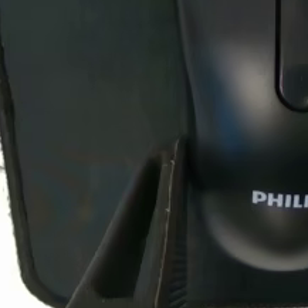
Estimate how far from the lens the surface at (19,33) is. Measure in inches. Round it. 5in.
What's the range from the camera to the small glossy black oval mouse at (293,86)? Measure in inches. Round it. 4in.
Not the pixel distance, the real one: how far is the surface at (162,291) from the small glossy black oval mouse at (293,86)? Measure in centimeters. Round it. 5cm.
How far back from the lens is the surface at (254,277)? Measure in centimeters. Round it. 15cm.
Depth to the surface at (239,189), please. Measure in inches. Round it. 4in.
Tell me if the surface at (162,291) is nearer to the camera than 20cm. Yep.
